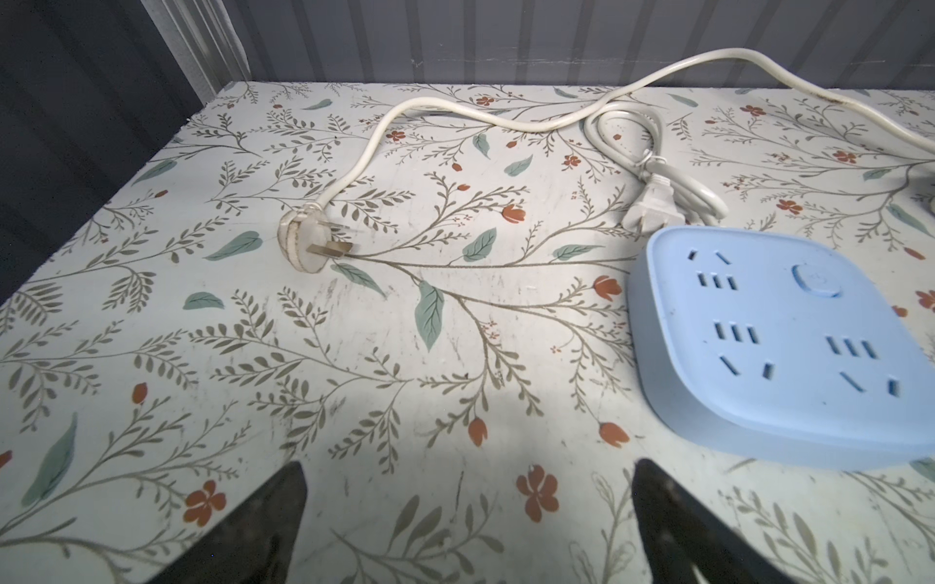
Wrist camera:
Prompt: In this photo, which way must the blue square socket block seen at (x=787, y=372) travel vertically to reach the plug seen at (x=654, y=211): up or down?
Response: up

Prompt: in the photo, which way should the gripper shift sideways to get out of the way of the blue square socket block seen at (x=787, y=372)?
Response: left

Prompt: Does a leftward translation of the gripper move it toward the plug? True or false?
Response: False

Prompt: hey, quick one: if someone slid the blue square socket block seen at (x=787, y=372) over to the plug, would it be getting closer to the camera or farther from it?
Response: farther

